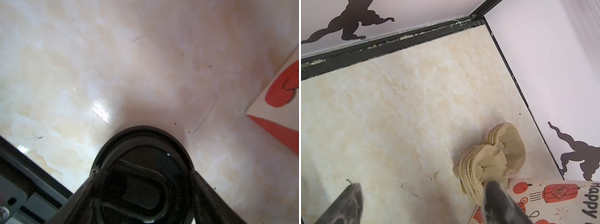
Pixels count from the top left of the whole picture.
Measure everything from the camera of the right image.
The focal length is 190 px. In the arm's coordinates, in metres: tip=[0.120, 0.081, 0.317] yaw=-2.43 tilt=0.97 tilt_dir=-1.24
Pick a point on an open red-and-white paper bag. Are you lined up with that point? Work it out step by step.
Open red-and-white paper bag: pixel (561, 207)
Spot straight below the gripper: (336, 180)
Offset right in the image ~ 0.334 m
Offset up in the image ~ -0.043 m
Image right, in the arm's axes = (cos(yaw), sin(yaw)) = (cos(-2.43), sin(-2.43)) = (-0.757, -0.653)
Image up, in the arm's axes = (-sin(yaw), cos(yaw)) = (0.653, -0.757)
Move = offset right * image right + offset up * image up = 0.334 * (-0.757, -0.653) + (-0.043) * (0.653, -0.757) = (-0.281, -0.186) m
New position = tip + move = (0.120, 0.081) + (-0.281, -0.186) = (-0.161, -0.105) m
Distance to move = sqrt((-0.281)**2 + (-0.186)**2) = 0.337 m
Lined up (within 0.02 m)? 0.337 >= 0.02, so no
